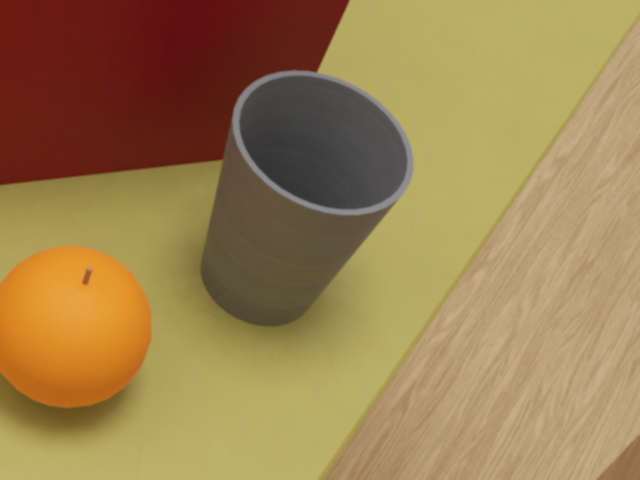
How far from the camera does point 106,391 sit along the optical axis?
590 mm

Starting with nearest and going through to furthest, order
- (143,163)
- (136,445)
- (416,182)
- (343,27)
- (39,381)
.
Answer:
(39,381) < (136,445) < (143,163) < (416,182) < (343,27)

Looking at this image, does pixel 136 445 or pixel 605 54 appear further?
pixel 605 54

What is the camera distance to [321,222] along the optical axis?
601 mm

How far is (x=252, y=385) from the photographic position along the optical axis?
655mm

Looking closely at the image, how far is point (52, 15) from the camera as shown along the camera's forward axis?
0.600m

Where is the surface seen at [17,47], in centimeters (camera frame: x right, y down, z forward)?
(-13.1, -8.3, 60.7)

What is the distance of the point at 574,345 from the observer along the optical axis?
1.799 m

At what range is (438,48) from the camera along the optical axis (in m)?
0.855

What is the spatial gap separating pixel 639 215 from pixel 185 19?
57.42 inches

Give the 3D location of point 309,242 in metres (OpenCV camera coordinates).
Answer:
(-0.005, 0.001, 0.614)

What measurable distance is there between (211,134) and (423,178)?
0.430 ft

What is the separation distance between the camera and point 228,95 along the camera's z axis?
0.695 m

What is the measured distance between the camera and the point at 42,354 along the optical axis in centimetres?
57.0

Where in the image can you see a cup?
(313, 161)

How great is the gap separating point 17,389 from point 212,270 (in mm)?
116

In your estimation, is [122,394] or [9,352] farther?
[122,394]

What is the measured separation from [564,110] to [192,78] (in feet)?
0.919
